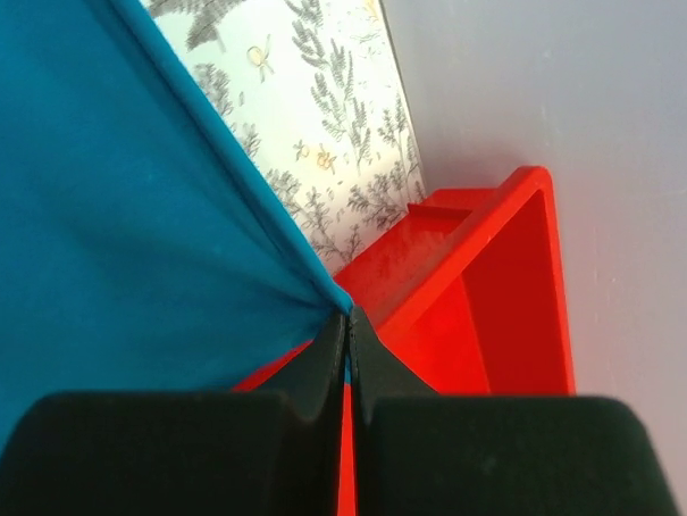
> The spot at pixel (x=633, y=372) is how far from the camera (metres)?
0.318 metres.
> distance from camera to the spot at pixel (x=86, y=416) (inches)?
1.3 inches.
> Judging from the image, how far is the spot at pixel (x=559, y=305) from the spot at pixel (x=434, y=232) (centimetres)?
12.1 centimetres.
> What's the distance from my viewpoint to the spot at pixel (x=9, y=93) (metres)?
0.147 metres.
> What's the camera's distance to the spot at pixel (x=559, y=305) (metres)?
0.308 metres.
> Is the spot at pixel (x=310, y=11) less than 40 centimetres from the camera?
Yes.
